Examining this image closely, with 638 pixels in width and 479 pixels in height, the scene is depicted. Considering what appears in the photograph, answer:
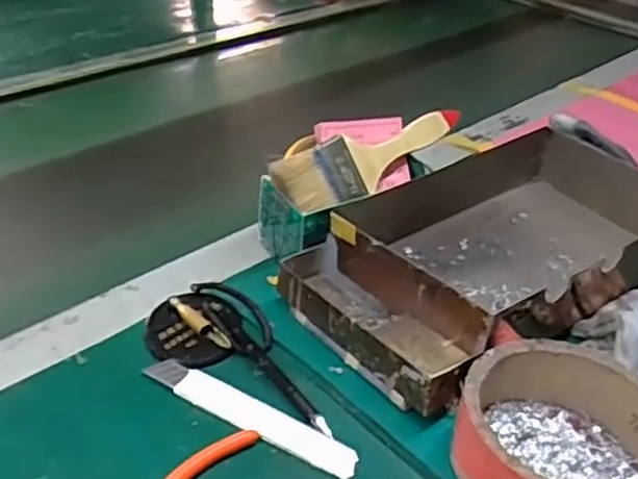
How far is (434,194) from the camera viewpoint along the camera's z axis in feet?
2.04

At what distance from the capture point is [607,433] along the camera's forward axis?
45.5 centimetres

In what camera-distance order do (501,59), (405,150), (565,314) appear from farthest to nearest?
(501,59) → (405,150) → (565,314)

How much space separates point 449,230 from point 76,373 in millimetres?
331

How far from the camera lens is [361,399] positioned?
0.47m

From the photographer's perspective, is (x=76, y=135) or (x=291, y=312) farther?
(x=76, y=135)

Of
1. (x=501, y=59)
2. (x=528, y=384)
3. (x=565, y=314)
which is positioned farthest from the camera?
(x=501, y=59)

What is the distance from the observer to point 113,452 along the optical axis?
1.434ft

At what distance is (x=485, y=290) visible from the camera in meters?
0.56

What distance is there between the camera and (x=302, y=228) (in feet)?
1.81

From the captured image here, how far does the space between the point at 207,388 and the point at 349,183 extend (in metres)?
0.21

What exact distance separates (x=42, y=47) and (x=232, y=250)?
59.2 centimetres

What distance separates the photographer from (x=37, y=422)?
0.45 meters

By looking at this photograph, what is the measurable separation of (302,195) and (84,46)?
61.7 cm

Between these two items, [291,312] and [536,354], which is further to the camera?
[291,312]

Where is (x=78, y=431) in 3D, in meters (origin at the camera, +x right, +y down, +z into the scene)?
(-0.151, 0.121, 0.446)

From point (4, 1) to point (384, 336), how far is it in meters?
0.98

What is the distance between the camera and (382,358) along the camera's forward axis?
1.526ft

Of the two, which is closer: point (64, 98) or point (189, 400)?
point (189, 400)

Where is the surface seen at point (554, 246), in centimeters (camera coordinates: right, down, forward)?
(20.8, 0.6, 62.2)

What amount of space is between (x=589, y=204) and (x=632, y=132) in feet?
0.78

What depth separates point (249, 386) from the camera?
0.48 meters

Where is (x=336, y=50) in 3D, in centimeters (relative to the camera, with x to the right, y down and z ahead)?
(3.3, -35.5, 132.8)
